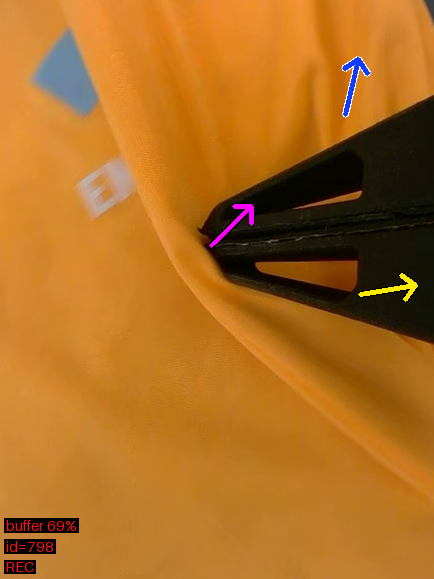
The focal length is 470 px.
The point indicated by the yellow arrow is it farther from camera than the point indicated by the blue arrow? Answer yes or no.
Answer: No
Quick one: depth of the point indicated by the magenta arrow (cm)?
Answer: 11.0 cm
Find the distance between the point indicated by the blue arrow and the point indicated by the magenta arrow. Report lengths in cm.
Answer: 6.5 cm
